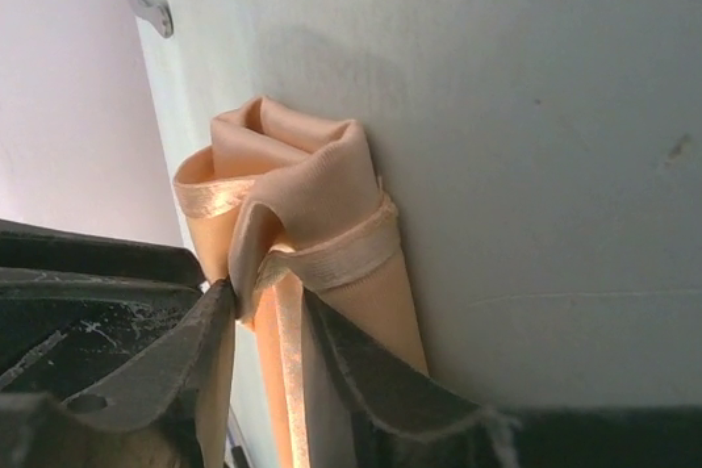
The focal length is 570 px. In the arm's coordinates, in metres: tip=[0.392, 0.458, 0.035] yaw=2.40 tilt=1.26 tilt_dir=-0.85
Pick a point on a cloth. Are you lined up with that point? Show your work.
Cloth: pixel (285, 204)
Going straight down, the gripper lands at: (266, 289)
Gap right in the image ≈ 0.015 m
Gap up in the image ≈ 0.043 m
Image right, in the arm's axes = (cos(yaw), sin(yaw)) = (cos(2.40), sin(2.40)) = (-0.737, 0.675)
Image up, in the arm's axes = (-sin(yaw), cos(yaw)) = (-0.675, -0.737)
Move = gap right × image right + gap up × image up = 0.015 × (-0.737, 0.675) + 0.043 × (-0.675, -0.737) = (-0.040, -0.022) m
Target = tip + move = (0.392, 0.458) + (-0.040, -0.022) = (0.352, 0.436) m
Distance to move = √((-0.040)² + (-0.022)²) = 0.046 m
Lined up (within 0.02 m)? 0.046 ≥ 0.02, so no
